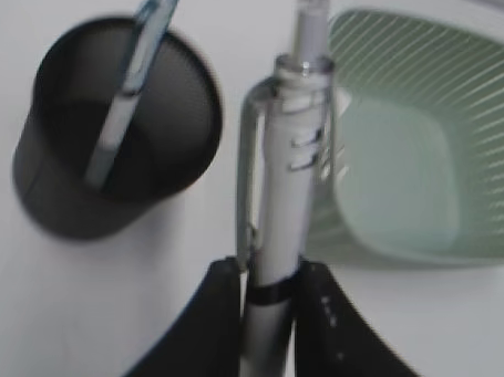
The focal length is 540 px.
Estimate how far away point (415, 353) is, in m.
0.381
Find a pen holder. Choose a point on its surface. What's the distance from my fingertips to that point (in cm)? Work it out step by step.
Where the fingertips would meet: pixel (266, 298), depth ≈ 12.0 cm
Pen holder: pixel (54, 192), depth ≈ 23.8 cm
Forward = object depth - fingertip depth = 23.8 - 12.0 = 11.8 cm
Right of the fingertips ≈ -9.0 cm
Down from the fingertips ≈ -1.5 cm
Straight-line distance = √(forward² + right² + down²) = √(11.8² + (-9.0)² + (-1.5)²) = 14.9 cm
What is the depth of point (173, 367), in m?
0.077
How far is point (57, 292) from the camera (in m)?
0.288
